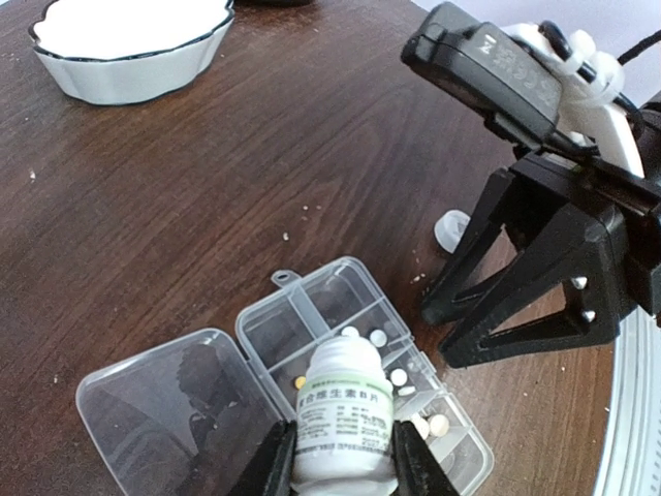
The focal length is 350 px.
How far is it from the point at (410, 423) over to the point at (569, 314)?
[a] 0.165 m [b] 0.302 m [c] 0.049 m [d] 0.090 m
d
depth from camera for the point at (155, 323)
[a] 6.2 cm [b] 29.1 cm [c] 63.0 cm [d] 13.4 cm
d
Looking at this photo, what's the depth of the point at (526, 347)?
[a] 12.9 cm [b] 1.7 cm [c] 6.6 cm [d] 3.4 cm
a
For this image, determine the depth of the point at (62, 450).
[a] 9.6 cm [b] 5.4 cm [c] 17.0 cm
a
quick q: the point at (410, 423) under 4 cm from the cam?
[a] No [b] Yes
a
